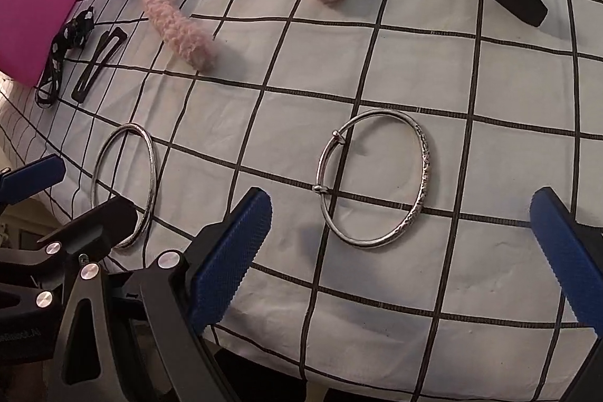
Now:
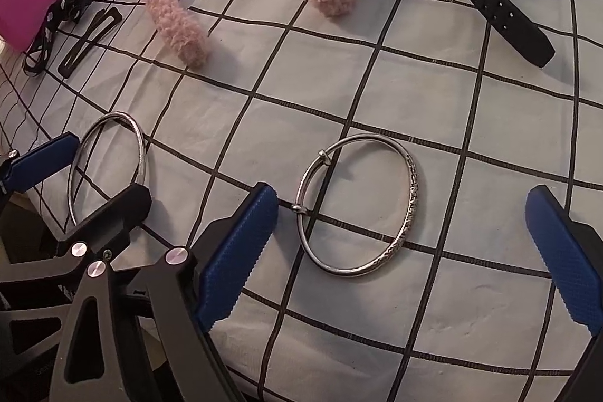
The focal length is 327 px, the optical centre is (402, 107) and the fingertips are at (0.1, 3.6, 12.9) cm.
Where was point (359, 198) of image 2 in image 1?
[375, 171]
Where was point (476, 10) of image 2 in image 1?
out of view
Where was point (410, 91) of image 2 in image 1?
[413, 64]
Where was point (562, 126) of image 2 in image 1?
[563, 80]
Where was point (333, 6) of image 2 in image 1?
out of view
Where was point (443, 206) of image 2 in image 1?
[456, 169]
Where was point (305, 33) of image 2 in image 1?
[306, 22]
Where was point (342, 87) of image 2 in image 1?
[347, 69]
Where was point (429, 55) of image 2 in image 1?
[427, 27]
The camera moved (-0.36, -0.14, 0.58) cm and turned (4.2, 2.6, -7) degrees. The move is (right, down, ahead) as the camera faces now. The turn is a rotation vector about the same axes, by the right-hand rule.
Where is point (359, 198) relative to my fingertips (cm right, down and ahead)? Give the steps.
In image 1: (375, 171)
Lens distortion: small
With the camera's turn undone = (375, 171) rotated by (-4.2, -2.6, 7) degrees = (350, 192)
Disparity in x = 350 - 359 = -9 px, too small to triangulate
Depth ≈ 11.5 cm
Right of the camera = (x - centre x) × depth / focal length = (359 - 402) × 11.5 / 327 = -1.5 cm
Down from the camera = (y - centre y) × depth / focal length = (198 - 107) × 11.5 / 327 = 3.2 cm
From the fingertips = (right, down, depth) - fingertips = (-1.5, 3.2, 11.5) - (0.1, 3.6, 12.9) = (-1.6, -0.4, -1.4) cm
If I closed now, would that point be between the fingertips? yes
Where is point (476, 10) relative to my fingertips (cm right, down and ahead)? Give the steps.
In image 1: out of view, so can't triangulate
Depth ≈ 15.7 cm
Right of the camera ≈ 3.7 cm
Down from the camera ≈ -4.9 cm
From the fingertips = (right, down, depth) - fingertips = (3.7, -4.9, 15.7) - (0.1, 3.6, 12.9) = (3.6, -8.5, 2.8) cm
If I closed now, would that point be between the fingertips? no
